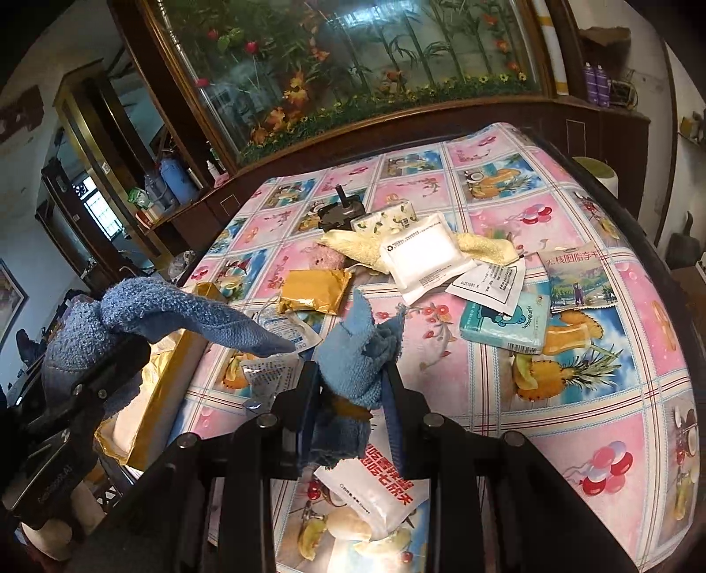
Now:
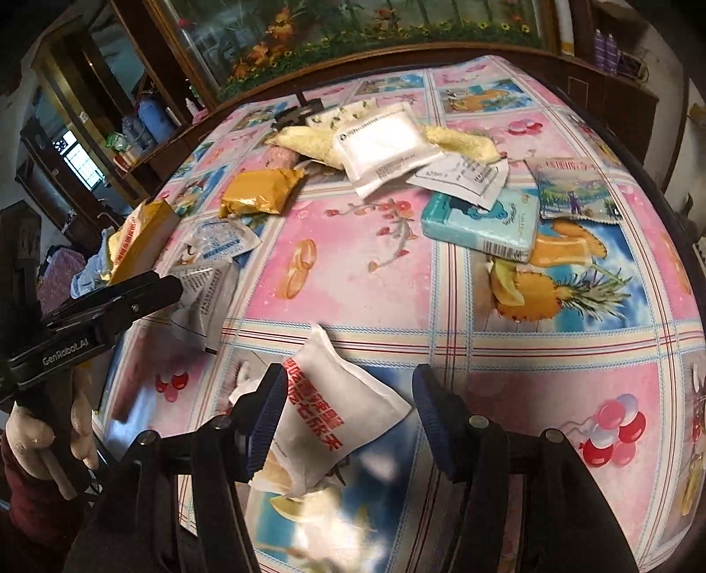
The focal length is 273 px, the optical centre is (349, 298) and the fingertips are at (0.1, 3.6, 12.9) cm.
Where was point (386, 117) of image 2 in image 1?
[426, 230]
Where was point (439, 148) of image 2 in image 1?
[470, 256]
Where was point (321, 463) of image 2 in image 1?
[397, 515]
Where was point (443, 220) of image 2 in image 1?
[477, 328]
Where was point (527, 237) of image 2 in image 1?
[541, 336]
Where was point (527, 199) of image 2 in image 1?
[541, 300]
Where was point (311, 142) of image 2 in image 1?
[360, 248]
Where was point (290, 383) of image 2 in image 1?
[370, 460]
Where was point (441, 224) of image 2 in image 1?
[475, 331]
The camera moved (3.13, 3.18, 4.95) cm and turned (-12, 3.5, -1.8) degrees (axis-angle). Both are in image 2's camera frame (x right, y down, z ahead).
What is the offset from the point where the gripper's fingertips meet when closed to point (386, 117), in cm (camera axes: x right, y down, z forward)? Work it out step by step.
In image 1: (426, 230)
Lens distortion: too large to triangulate
Depth ≈ 17.9 cm
Right of the camera ≈ 2.9 cm
Down from the camera ≈ -14.4 cm
From the fingertips = (right, down, depth) − fingertips = (2.9, -14.4, 17.9) − (0.1, 3.6, 12.9) = (2.8, -18.0, 5.0) cm
Between the fingers? no
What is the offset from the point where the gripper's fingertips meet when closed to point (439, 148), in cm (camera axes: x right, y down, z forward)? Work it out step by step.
In image 1: (470, 256)
Lens distortion: too large to triangulate
Depth ≈ 17.8 cm
Right of the camera ≈ 6.9 cm
Down from the camera ≈ -11.6 cm
From the fingertips = (right, down, depth) − fingertips = (6.9, -11.6, 17.8) − (0.1, 3.6, 12.9) = (6.8, -15.2, 4.9) cm
Between the fingers? no
